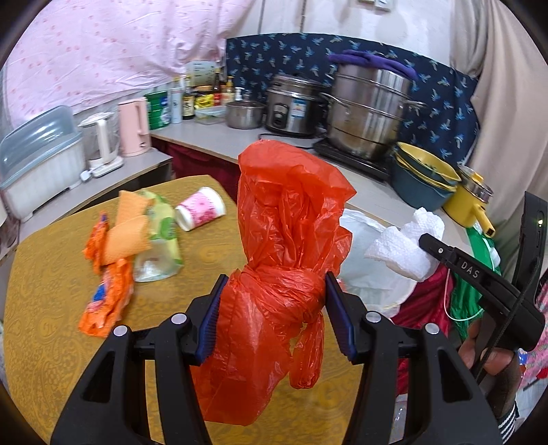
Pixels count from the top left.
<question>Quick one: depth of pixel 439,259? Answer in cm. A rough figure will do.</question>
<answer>Close to 17cm.</answer>
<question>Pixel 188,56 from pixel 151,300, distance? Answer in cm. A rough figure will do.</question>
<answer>Roughly 126cm in a straight line.</answer>
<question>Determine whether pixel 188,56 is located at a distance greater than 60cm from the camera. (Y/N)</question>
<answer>Y.</answer>
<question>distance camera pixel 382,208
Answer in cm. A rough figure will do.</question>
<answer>I'd estimate 50cm.</answer>
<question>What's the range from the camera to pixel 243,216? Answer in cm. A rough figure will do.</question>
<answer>The depth is 12cm.</answer>
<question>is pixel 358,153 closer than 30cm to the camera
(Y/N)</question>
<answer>N.</answer>
